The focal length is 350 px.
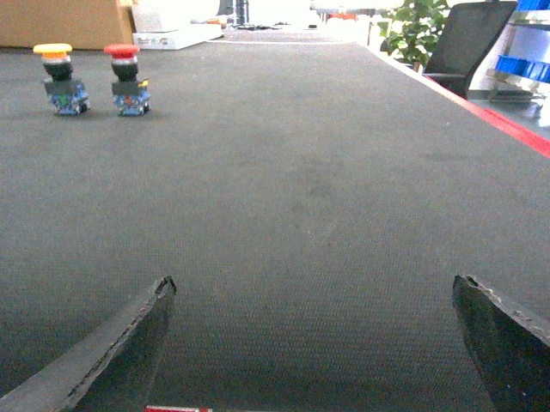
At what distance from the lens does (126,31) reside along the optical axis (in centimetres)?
104.9

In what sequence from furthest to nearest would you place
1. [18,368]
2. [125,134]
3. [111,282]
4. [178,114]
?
[178,114]
[125,134]
[111,282]
[18,368]

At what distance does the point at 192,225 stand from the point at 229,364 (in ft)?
0.32

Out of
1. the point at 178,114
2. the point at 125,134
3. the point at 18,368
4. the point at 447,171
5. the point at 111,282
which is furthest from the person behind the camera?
the point at 178,114

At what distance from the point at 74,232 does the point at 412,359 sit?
0.709 ft

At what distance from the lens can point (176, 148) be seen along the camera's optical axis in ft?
1.13

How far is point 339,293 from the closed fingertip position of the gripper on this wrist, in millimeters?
93

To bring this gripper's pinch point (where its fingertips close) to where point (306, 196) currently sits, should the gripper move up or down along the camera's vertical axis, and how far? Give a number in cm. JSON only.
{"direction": "up", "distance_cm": 3.7}

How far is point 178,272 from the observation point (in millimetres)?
197

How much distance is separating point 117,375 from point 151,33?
1229 millimetres

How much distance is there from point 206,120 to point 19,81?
1.435ft

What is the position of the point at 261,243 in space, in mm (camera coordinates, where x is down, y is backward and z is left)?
(18, -217, 12)

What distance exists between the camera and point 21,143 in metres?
0.35

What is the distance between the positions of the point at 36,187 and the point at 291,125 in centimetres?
26.3

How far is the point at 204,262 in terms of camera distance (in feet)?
0.67

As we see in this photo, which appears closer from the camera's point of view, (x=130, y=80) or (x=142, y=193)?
(x=142, y=193)

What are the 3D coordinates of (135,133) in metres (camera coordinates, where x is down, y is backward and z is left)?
(-0.090, -0.380, 0.161)

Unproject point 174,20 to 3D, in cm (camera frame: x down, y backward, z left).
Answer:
(-66.1, -116.3, 35.9)

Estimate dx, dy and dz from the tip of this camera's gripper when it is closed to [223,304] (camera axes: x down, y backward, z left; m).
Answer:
(0.025, -0.082, 0.039)

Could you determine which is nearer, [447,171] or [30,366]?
[30,366]

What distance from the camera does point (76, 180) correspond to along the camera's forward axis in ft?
0.93

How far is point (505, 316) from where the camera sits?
0.08m

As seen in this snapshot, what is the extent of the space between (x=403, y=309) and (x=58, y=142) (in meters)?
0.36

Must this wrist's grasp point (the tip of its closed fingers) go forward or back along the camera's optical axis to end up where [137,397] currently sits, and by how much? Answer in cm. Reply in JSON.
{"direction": "back", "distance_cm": 2.0}

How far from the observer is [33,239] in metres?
0.22

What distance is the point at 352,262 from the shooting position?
206 mm

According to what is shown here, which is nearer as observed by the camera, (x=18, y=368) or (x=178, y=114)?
(x=18, y=368)
